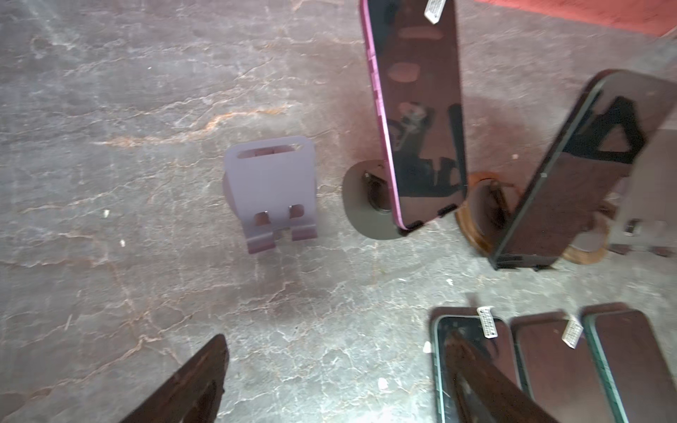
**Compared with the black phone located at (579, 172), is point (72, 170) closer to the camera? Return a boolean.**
false

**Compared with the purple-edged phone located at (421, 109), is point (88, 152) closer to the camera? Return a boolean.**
false

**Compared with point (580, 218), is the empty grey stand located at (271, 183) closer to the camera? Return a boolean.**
true

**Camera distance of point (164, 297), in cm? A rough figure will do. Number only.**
18

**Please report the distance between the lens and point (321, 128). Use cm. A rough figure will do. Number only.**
26

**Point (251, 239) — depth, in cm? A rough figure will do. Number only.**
19

